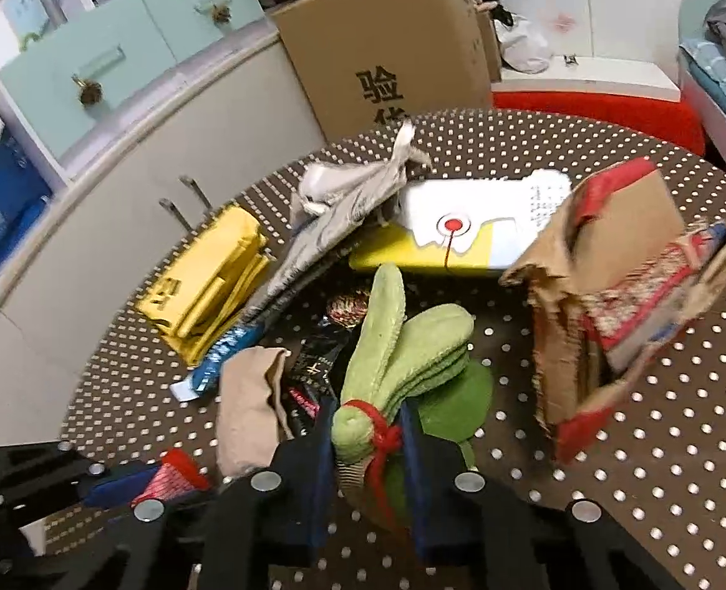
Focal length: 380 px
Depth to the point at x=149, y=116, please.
around 60.4 centimeters
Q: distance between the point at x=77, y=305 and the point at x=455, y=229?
around 61.9 centimeters
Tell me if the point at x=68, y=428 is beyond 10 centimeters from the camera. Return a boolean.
true
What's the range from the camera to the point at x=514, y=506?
around 6.5 centimeters
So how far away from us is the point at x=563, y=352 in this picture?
around 9.4 centimeters
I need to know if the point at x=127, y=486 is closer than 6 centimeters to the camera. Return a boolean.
false
